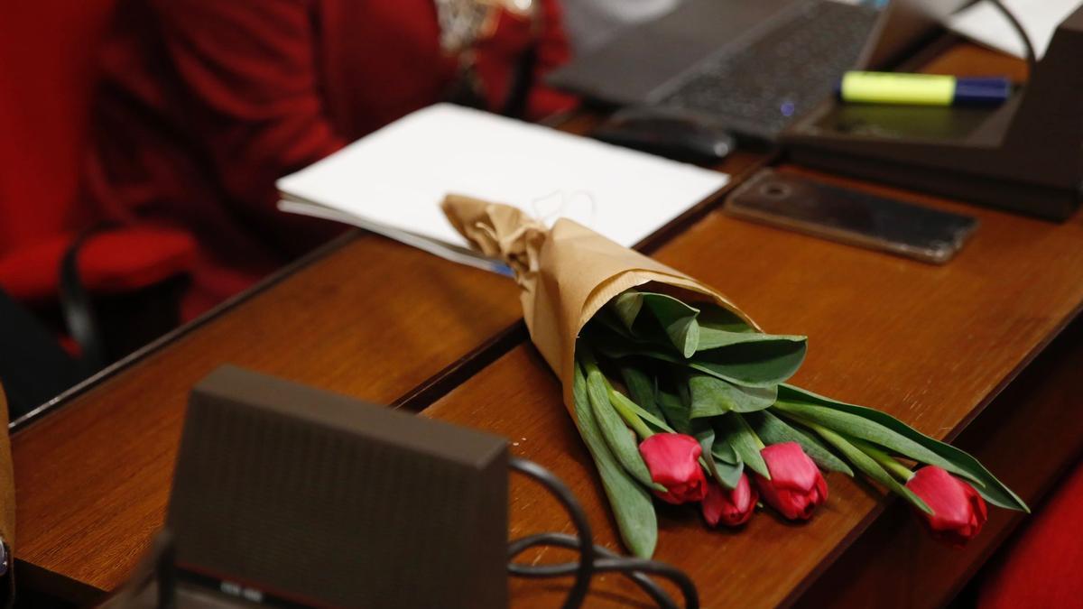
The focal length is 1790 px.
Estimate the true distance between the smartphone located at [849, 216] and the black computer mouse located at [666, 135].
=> My estimate is 0.155 metres.
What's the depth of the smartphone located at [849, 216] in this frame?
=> It's roughly 1.105 metres from the lens.
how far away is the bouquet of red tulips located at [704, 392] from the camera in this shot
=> 0.877 metres.
